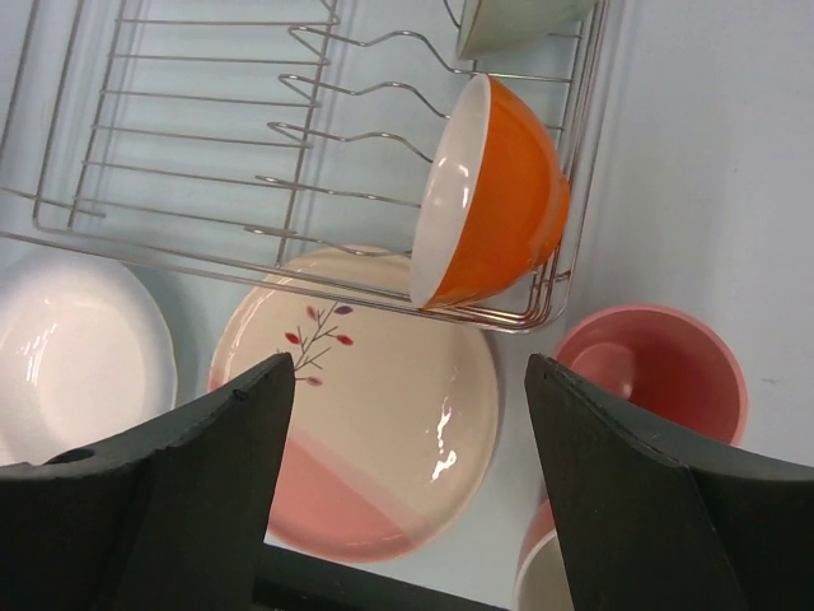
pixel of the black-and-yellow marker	no black-and-yellow marker in this image
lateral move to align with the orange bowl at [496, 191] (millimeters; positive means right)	36
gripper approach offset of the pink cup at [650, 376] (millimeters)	61
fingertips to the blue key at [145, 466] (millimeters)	blue key not visible
